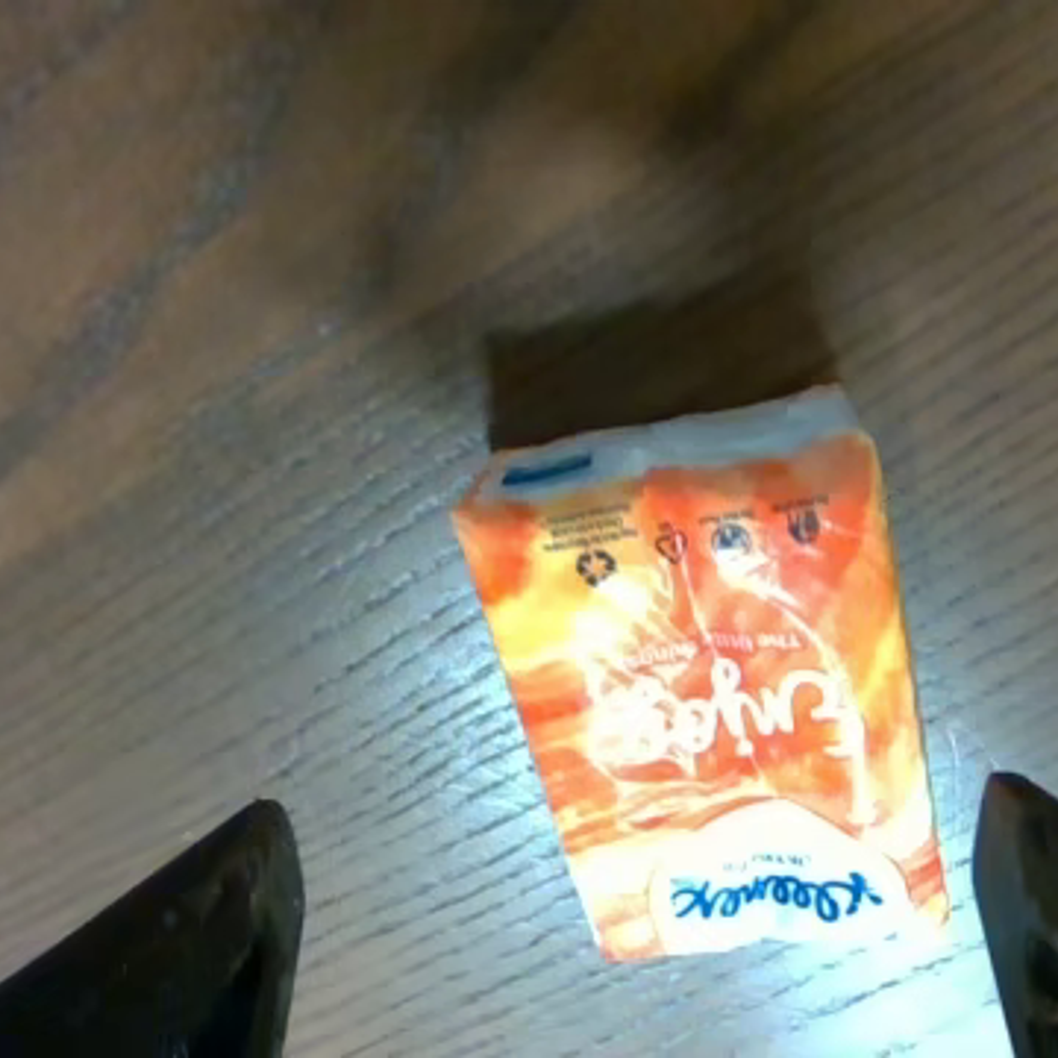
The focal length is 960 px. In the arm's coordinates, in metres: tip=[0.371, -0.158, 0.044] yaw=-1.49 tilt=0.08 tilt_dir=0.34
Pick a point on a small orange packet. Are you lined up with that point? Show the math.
Small orange packet: pixel (671, 542)
Spot straight below the gripper: (618, 736)
Gap right in the picture ≈ 0.006 m
Gap up in the picture ≈ 0.026 m
Picture right, in the arm's axes = (cos(yaw), sin(yaw)) = (cos(-1.49), sin(-1.49)) = (0.081, -0.997)
Picture up, in the arm's axes = (-sin(yaw), cos(yaw)) = (0.997, 0.081)
Move = gap right × picture right + gap up × picture up = 0.006 × (0.081, -0.997) + 0.026 × (0.997, 0.081) = (0.026, -0.004) m
Target = tip + move = (0.371, -0.158) + (0.026, -0.004) = (0.397, -0.162) m
Distance to move = √(0.026² + (-0.004)²) = 0.026 m
Lined up (within 0.02 m)? 0.026 ≥ 0.02, so no
